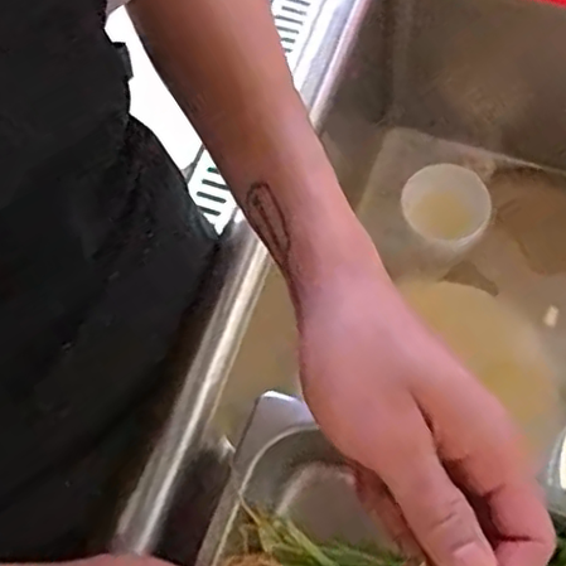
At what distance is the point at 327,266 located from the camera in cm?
31.0

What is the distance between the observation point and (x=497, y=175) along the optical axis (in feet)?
2.811

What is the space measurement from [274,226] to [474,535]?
153 millimetres

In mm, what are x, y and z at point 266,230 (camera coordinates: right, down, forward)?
(-7, -26, 347)

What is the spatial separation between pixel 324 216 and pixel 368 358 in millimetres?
66

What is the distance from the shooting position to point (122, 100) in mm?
365

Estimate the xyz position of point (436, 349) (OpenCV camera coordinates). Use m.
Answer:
(0.062, 0.026, 0.291)

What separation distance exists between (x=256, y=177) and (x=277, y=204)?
0.071 ft

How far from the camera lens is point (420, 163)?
2.916ft

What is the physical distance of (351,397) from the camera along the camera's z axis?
11.33 inches

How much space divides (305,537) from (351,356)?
0.725 ft

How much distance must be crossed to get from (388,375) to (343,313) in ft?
0.105

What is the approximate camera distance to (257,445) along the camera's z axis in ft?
1.507

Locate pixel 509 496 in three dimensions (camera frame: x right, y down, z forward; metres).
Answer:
(0.088, 0.081, 0.287)

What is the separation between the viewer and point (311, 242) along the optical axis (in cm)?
31.6

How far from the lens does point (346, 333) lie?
0.297 m

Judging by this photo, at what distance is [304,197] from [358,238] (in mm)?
31

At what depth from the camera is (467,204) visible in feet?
2.794
